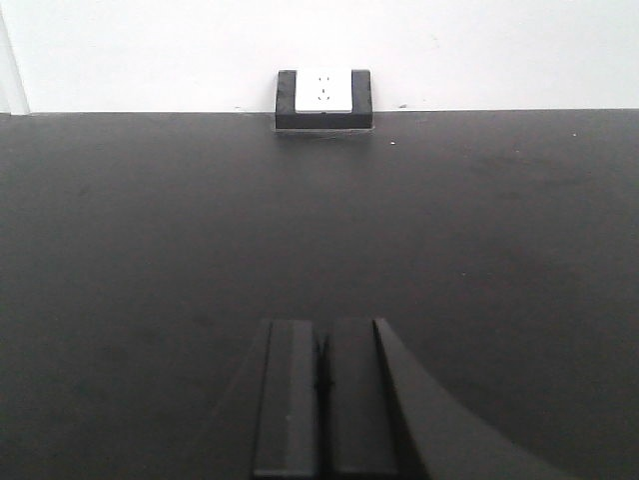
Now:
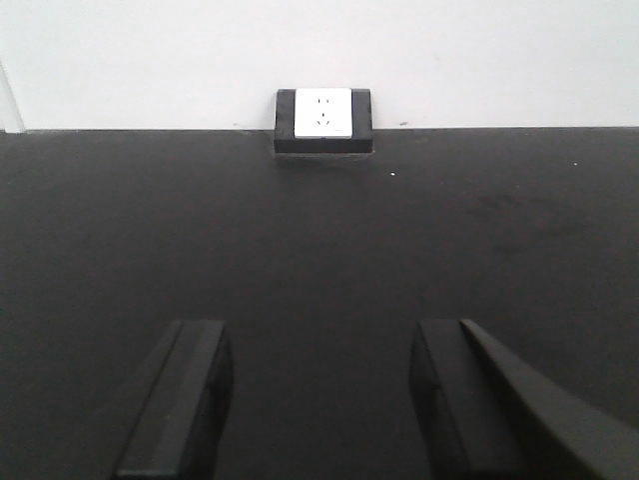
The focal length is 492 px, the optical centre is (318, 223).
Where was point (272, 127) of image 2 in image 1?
[272, 109]
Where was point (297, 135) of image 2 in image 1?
[297, 110]
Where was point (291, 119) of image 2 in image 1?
[291, 96]
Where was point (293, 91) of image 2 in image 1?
[294, 71]
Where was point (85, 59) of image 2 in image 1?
[92, 40]
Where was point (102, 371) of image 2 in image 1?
[95, 288]
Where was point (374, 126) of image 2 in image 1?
[374, 106]
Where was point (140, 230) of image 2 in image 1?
[139, 184]
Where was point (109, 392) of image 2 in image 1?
[102, 304]
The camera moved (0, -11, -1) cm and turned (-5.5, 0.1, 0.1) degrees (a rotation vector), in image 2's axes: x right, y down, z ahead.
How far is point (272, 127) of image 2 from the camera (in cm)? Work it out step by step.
Match in image 1: (272, 109)
Lens distortion: small
Corrected for the turn = (272, 109) rotated by (5.5, -0.1, -0.1) degrees = (270, 58)
Parallax in y = 58 − 127 = -69 px
Pixels from centre = 58 − 223 = -165 px
Depth = (focal length × move down − pixels from centre × move ahead) / parallax = (492 × (-11) − (-165) × (-1)) / (-69) = (-5412 − 165) / (-69) = -5577 / (-69) = 80.8 cm
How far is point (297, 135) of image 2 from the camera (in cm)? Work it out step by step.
Match in image 1: (297, 110)
Lens distortion: small
Corrected for the turn = (297, 110) rotated by (5.5, -0.1, -0.1) degrees = (295, 59)
Parallax in y = 59 − 135 = -76 px
Pixels from centre = 59 − 223 = -164 px
Depth = (focal length × move down − pixels from centre × move ahead) / parallax = (492 × (-11) − (-164) × (-1)) / (-76) = (-5412 − 164) / (-76) = -5576 / (-76) = 73.4 cm
